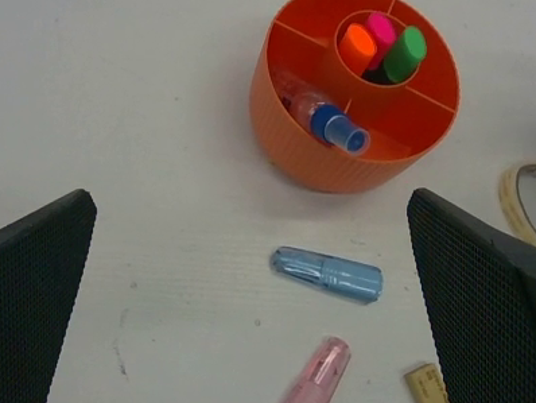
<question>From the camera's view, is my hand to the right of the pink capsule seen at <309, 395>? Return a boolean.</question>
<answer>false</answer>
<question>The pink capsule seen at <309, 395> is fixed in place; which horizontal direction should the tan block seen at <423, 390> be shifted to reach it?</question>
<answer>left</answer>
<question>Which object is more distant from the gripper's fingertips, the blue capsule seen at <329, 274> or the orange organiser seen at <294, 124>?</question>
<answer>the blue capsule</answer>
<question>Judging by the image, which way, down or up, should the pink capsule seen at <309, 395> go to reach the blue capsule seen at <329, 274>?</question>
<answer>up</answer>
